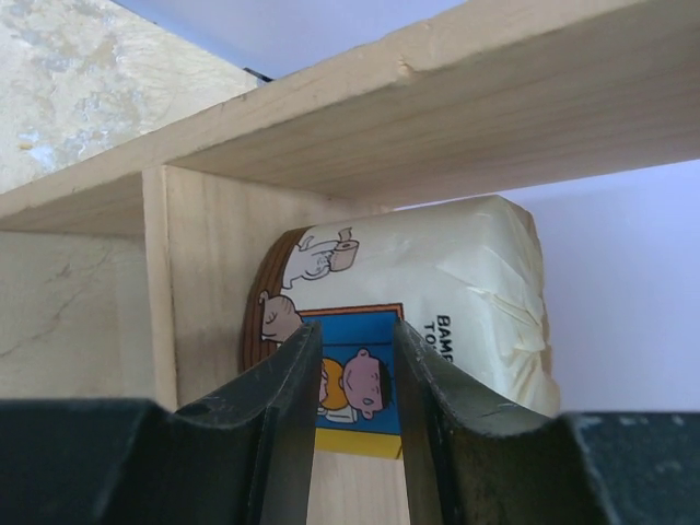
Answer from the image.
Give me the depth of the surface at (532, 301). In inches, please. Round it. 6 inches
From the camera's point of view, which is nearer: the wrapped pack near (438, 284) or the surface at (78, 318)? the wrapped pack near (438, 284)
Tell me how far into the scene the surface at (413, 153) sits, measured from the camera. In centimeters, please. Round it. 18 centimeters
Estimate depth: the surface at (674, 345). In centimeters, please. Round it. 35 centimeters
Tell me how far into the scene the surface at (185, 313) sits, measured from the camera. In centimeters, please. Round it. 17 centimeters
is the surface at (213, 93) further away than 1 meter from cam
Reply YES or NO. NO
